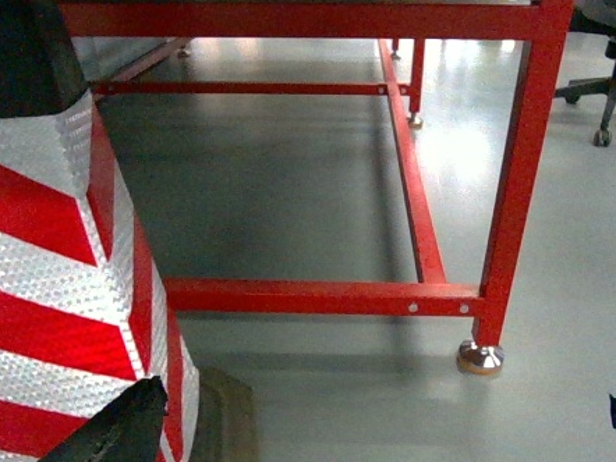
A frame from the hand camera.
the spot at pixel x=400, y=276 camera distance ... 1164 mm
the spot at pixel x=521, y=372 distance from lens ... 905 mm
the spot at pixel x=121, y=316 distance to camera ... 542 mm
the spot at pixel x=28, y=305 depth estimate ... 519 mm
